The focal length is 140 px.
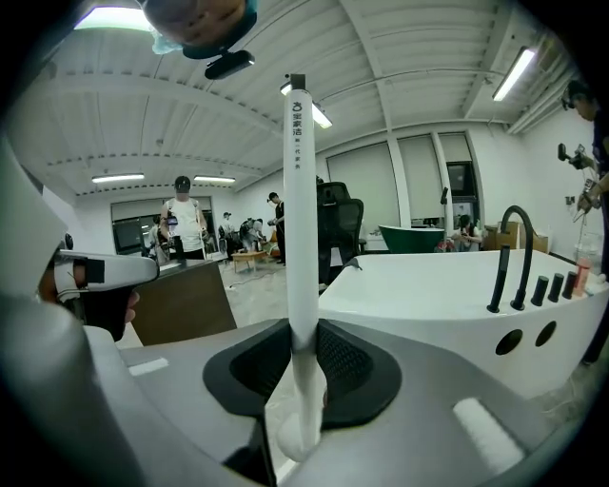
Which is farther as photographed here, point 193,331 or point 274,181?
point 274,181

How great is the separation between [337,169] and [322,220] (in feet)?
9.183

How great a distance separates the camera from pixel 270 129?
202.5 centimetres

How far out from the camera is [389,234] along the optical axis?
2.236 meters

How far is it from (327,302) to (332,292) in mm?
75

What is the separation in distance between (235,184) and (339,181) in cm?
382.1

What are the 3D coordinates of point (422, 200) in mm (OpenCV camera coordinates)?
(2427, -943, 2366)

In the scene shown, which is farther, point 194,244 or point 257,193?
point 257,193

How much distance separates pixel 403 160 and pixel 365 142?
3.037 ft

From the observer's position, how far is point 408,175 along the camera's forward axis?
2401mm

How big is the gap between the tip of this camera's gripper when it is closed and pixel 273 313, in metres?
1.435

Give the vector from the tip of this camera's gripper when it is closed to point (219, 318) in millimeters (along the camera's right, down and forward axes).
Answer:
(-430, 317, 521)

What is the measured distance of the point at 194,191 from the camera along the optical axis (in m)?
3.810

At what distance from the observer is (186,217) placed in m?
1.247

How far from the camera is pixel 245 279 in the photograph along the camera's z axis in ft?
8.324

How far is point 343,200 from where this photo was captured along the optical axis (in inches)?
39.01

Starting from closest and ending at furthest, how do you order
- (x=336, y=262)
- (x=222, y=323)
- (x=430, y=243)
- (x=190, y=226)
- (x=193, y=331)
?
1. (x=193, y=331)
2. (x=222, y=323)
3. (x=336, y=262)
4. (x=190, y=226)
5. (x=430, y=243)

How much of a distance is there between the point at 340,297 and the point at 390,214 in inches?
117.19

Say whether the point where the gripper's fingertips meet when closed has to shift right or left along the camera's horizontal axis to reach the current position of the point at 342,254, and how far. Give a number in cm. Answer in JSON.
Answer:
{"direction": "right", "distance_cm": 30.2}

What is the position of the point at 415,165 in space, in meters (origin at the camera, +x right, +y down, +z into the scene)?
(2.279, -1.651, 2.279)

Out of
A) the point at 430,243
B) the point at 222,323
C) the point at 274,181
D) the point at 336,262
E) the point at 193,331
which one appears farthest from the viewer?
the point at 274,181

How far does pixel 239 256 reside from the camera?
2.843 m

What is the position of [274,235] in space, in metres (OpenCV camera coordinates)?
(-0.908, -0.327, 4.283)

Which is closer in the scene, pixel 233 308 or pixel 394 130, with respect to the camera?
pixel 233 308

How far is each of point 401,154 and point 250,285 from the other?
389.1 cm

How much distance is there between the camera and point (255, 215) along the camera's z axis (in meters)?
4.875

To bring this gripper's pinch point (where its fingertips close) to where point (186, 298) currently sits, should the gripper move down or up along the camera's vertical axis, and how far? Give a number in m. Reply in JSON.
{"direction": "down", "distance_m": 0.170}
